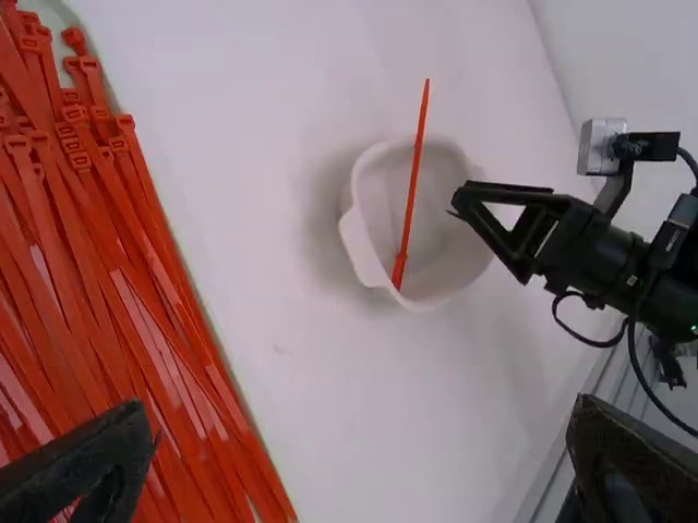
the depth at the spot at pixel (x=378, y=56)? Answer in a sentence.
It's 45.1 cm away.
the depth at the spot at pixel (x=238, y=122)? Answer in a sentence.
It's 31.3 cm away.
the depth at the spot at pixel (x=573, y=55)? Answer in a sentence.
It's 84.1 cm away.
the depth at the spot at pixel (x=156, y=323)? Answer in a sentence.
It's 23.7 cm away.
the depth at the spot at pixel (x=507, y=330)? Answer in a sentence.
It's 51.4 cm away.
